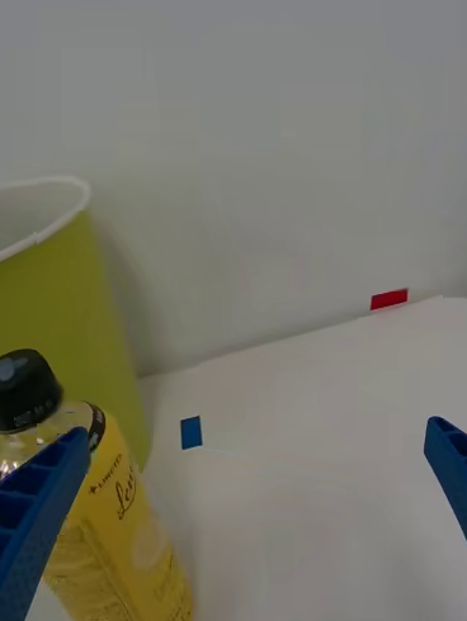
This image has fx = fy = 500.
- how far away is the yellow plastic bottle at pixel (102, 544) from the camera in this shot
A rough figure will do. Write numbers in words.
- Nine inches
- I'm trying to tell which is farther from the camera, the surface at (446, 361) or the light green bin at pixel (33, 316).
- The surface at (446, 361)
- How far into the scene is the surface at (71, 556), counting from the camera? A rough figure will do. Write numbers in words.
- Nine inches
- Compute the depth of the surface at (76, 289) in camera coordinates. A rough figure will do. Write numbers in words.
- Thirteen inches
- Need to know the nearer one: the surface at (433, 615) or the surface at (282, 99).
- The surface at (433, 615)
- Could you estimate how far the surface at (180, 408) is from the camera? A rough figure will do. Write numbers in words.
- Nineteen inches
